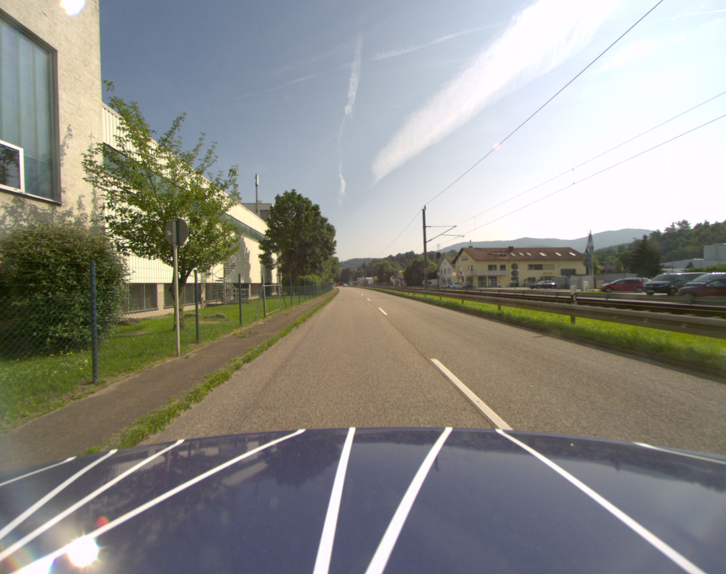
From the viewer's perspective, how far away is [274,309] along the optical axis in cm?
1638

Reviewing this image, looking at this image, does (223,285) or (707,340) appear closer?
(707,340)

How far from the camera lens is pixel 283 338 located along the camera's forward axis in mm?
8548

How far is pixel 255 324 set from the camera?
11.1m

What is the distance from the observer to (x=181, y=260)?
8.44 m

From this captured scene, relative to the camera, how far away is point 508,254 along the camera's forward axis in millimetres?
68904

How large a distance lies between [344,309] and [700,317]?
569 inches

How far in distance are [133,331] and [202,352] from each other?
583 centimetres

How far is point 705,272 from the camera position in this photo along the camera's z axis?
6073 centimetres

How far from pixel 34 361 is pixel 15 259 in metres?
2.11

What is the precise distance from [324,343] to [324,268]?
33.2m

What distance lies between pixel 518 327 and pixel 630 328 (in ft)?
10.8

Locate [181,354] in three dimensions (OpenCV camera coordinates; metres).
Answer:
(-4.09, 1.51, 6.28)

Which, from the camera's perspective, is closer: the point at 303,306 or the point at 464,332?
the point at 464,332

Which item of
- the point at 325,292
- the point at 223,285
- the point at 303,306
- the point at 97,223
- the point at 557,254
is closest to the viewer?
the point at 97,223

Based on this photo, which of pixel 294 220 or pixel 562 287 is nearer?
pixel 294 220

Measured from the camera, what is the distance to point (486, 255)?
222 feet

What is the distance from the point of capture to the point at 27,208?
248 inches

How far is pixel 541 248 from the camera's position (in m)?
73.4

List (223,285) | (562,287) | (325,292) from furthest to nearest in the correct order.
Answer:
(562,287) → (325,292) → (223,285)

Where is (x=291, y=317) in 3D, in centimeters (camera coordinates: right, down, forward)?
(-342, 145, 1350)

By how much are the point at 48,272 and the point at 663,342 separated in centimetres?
1302

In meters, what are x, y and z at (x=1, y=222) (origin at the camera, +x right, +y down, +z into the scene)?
(-7.75, -1.38, 5.83)
